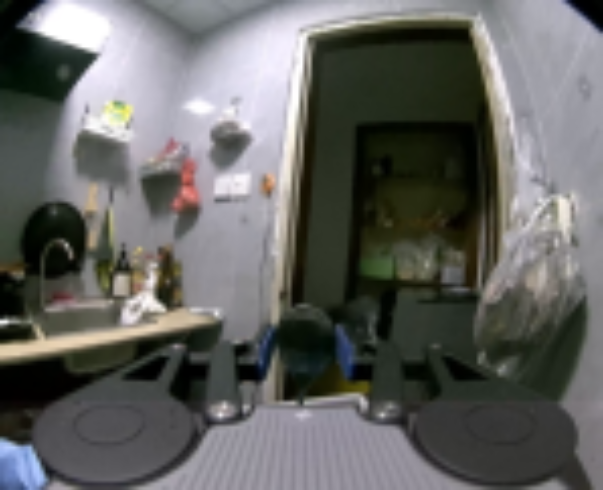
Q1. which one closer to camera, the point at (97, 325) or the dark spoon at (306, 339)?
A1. dark spoon at (306, 339)

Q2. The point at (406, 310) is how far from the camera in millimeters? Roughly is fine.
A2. 1070

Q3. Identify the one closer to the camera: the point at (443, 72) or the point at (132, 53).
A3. point at (132, 53)

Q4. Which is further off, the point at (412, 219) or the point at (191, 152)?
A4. point at (412, 219)

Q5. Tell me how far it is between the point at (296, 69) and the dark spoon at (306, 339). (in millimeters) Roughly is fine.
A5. 1121

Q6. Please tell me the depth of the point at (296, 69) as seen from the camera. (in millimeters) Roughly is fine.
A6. 917

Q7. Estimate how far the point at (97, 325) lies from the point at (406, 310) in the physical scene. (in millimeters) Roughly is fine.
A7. 1244

